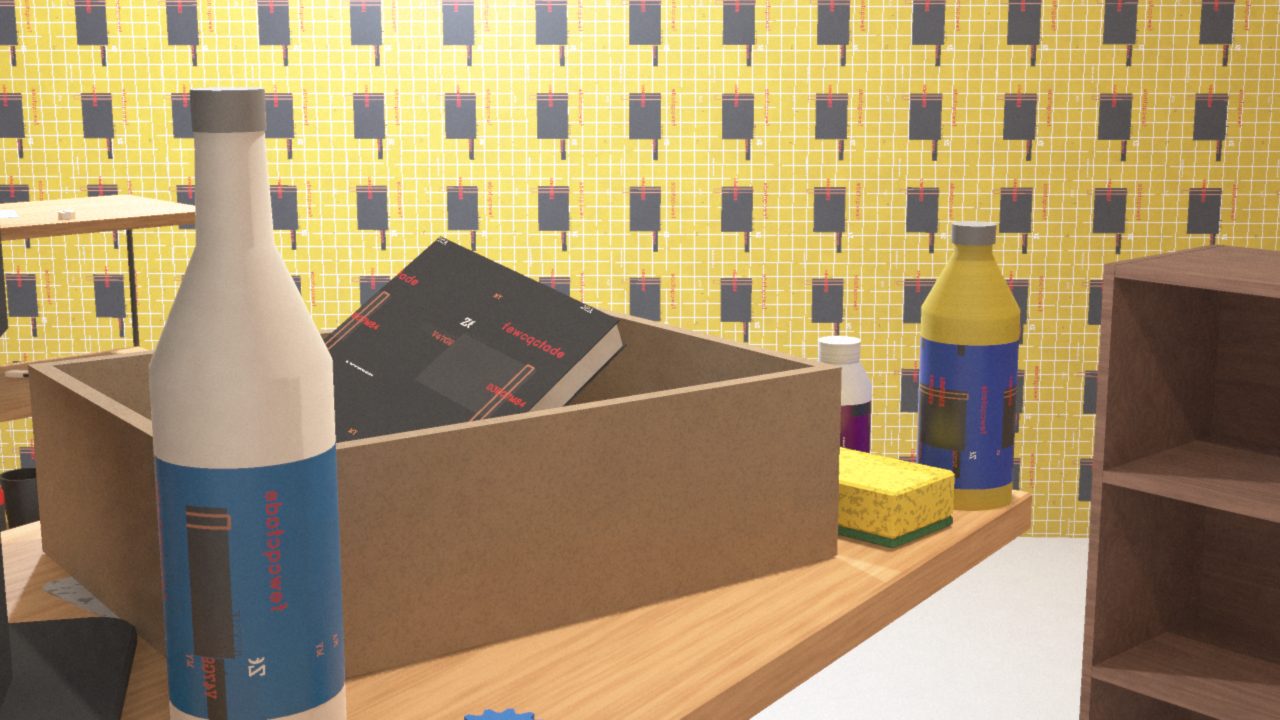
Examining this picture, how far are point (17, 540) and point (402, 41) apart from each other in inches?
112.00

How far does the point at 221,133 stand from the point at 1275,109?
3473 mm

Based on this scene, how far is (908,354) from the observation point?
12.684ft

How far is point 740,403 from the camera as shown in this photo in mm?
962

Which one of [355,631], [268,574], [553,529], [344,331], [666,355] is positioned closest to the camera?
[268,574]

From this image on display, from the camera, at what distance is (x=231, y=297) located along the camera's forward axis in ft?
2.200

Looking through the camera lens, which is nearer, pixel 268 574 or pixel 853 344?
pixel 268 574

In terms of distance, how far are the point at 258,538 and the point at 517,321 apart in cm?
37.0

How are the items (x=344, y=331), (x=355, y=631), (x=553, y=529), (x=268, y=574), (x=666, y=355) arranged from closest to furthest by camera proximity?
(x=268, y=574), (x=355, y=631), (x=553, y=529), (x=344, y=331), (x=666, y=355)

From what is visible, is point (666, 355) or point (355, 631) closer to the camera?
point (355, 631)

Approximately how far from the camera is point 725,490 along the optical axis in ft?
3.169

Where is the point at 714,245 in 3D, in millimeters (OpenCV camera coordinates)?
(173, -266, 3837)

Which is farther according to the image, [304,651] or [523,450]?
[523,450]

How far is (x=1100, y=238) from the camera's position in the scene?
3.790 m

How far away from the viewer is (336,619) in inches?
28.20

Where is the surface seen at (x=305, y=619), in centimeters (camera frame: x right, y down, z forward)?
(-14.1, 11.0, 69.6)

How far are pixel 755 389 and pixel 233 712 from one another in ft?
1.268

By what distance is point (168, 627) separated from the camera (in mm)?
702

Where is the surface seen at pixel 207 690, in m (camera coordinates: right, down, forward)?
(-0.181, 0.139, 0.692)

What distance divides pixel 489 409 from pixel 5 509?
158.4cm

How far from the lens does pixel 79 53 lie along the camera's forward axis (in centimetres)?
381.9

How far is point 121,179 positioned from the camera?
387.4 cm

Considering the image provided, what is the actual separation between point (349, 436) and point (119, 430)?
147 millimetres
